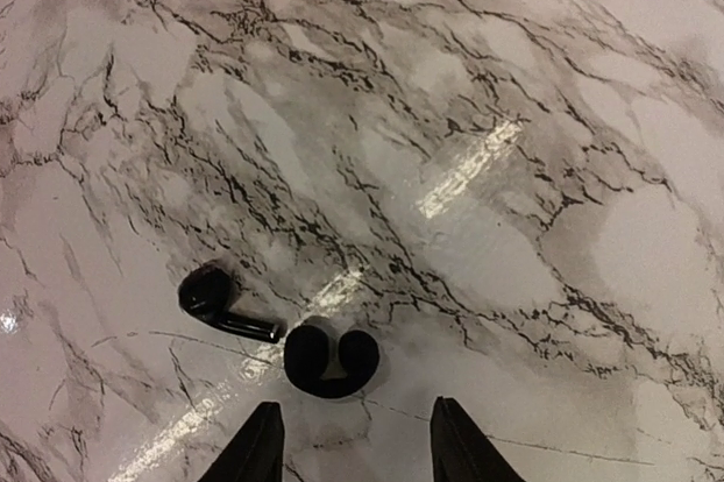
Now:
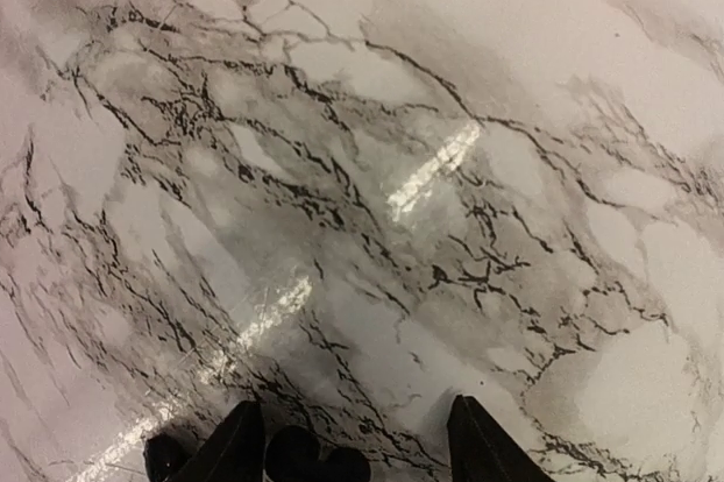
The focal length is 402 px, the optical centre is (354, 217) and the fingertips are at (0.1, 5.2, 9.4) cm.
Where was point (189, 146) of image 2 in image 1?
[249, 41]
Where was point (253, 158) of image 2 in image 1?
[301, 45]
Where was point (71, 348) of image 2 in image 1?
[132, 217]
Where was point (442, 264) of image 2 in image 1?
[455, 118]
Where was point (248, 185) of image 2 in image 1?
[297, 64]
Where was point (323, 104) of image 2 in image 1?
[354, 6]
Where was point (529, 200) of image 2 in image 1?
[524, 71]
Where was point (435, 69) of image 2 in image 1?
out of view
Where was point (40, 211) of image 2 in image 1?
[116, 105]
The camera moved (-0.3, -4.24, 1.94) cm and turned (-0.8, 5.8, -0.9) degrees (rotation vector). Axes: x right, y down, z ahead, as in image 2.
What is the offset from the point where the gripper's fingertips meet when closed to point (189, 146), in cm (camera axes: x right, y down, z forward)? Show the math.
In image 1: (249, 41)
Lens distortion: too large to triangulate
Depth by eye: about 9.8 cm
Right of the camera: about -4.3 cm
Down from the camera: about -1.9 cm
Offset = (right, down, depth) - fingertips = (-4.3, -1.9, 9.8) - (0.1, 5.2, 9.4) = (-4.4, -7.1, 0.4) cm
Would closing now pinch that exact spot? no
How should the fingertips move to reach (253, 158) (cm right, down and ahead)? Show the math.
In image 1: (301, 45)
Lens distortion: too large to triangulate
Depth by eye: about 9.8 cm
Right of the camera = (x - centre x) * depth / focal length = (253 - 354) * 9.8 / 402 = -2.5 cm
Down from the camera = (y - centre y) * depth / focal length = (158 - 217) * 9.8 / 402 = -1.4 cm
Offset = (right, down, depth) - fingertips = (-2.5, -1.4, 9.8) - (0.1, 5.2, 9.4) = (-2.6, -6.6, 0.4) cm
Would closing now pinch that exact spot? no
